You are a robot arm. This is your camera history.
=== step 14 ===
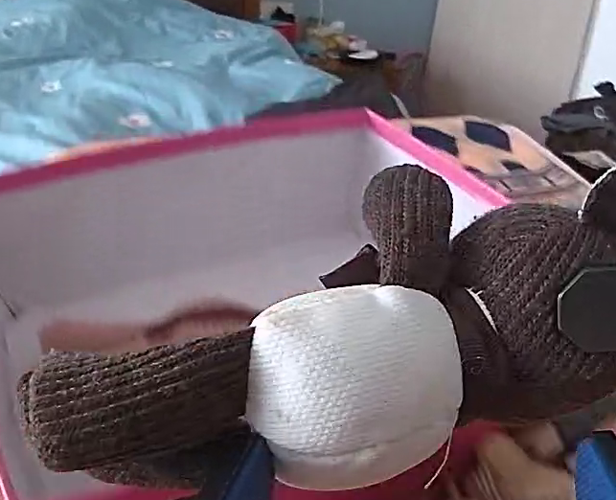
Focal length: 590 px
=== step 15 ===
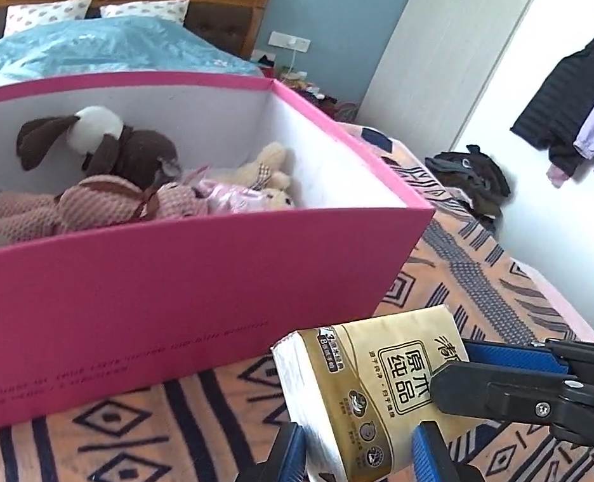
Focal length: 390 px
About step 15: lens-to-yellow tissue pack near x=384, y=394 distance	11.2 cm
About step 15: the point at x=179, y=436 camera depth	17.7 cm
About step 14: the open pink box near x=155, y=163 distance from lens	37.4 cm
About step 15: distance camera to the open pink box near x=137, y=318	16.1 cm
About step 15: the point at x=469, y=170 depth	151.8 cm
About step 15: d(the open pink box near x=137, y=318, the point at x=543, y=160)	170.7 cm
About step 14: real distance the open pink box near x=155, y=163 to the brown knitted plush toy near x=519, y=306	30.4 cm
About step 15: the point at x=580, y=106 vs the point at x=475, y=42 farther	the point at x=475, y=42
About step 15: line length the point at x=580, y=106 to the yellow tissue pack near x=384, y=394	156.8 cm
